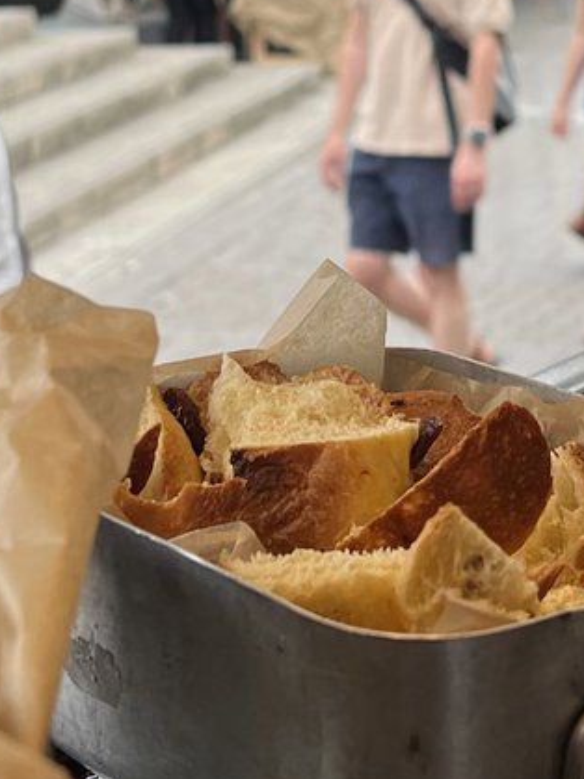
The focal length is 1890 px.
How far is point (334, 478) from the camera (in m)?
0.845
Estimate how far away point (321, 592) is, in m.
0.727
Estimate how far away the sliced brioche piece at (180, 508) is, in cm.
82.9
